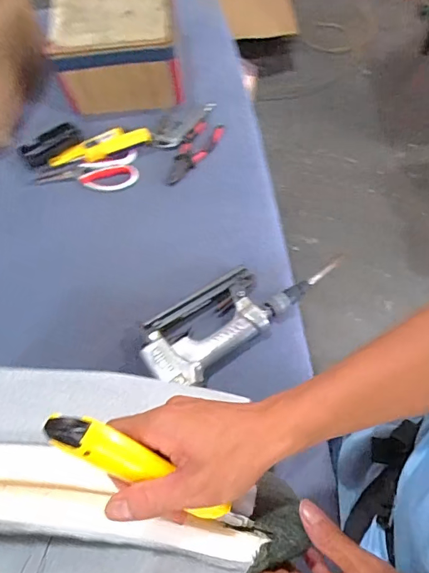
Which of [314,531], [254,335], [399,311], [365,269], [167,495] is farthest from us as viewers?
[365,269]

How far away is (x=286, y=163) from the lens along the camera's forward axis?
162.7 cm

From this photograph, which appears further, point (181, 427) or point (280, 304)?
point (280, 304)

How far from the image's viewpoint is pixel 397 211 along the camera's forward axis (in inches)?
62.21

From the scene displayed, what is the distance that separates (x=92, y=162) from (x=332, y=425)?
61.3 centimetres

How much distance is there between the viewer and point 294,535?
312mm

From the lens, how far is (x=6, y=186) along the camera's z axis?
693 mm

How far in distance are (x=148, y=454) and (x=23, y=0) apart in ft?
2.746

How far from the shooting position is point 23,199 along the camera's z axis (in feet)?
2.253

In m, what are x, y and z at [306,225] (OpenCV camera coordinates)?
(0.352, -0.231, 1.557)

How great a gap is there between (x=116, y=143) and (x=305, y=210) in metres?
1.001

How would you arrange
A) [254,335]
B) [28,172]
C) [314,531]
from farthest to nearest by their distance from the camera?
1. [28,172]
2. [254,335]
3. [314,531]

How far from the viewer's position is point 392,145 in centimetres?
160.0

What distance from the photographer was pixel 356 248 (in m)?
1.530

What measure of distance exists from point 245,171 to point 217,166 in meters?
0.050

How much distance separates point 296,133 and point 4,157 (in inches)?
47.52

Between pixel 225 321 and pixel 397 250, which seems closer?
pixel 225 321

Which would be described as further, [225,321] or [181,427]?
[225,321]

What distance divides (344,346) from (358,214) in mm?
541

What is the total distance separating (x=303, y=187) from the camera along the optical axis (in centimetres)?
161.4

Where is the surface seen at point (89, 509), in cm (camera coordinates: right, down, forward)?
(-9.4, 16.9, 32.0)

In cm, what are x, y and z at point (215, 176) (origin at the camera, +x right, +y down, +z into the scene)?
(0.2, -19.1, 71.4)

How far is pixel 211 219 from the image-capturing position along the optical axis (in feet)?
2.216
